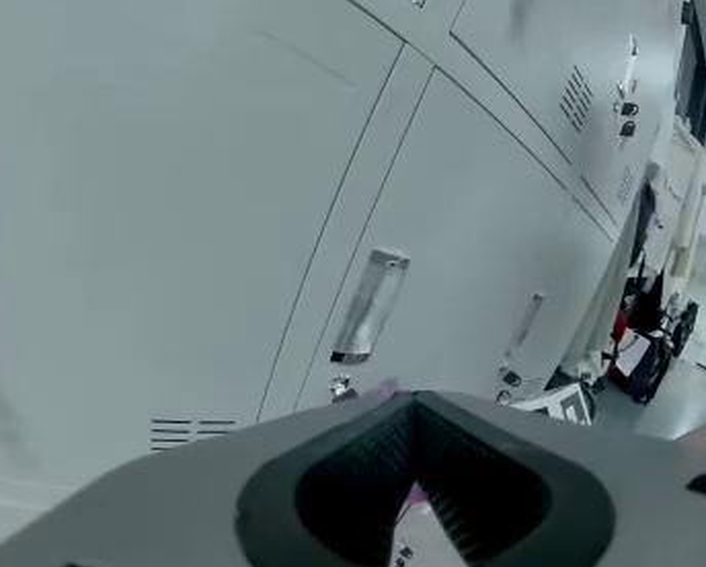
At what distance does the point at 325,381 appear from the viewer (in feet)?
0.895

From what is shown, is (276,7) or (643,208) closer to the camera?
(276,7)

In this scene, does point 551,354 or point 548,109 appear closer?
point 548,109

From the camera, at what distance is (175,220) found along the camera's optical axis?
0.551ft

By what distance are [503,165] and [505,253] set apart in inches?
4.09

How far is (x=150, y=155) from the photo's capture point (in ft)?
0.483

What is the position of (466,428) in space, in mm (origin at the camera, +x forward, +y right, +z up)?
(81, 31, -42)

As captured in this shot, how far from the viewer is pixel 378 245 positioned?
0.236 m

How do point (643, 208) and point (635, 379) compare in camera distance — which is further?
point (635, 379)

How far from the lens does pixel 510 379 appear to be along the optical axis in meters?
0.431

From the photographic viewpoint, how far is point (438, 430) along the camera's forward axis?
0.092m

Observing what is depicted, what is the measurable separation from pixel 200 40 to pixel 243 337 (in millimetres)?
185

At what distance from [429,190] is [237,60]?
0.535 ft

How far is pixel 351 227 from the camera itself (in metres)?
0.219

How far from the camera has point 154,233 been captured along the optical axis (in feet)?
0.543

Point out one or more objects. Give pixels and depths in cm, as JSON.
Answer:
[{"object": "locker doors", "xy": [167, 132], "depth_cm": 14.6}]

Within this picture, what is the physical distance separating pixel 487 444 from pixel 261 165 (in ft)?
0.574

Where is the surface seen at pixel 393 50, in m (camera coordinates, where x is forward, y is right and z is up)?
(0.171, 0.021, 0.154)
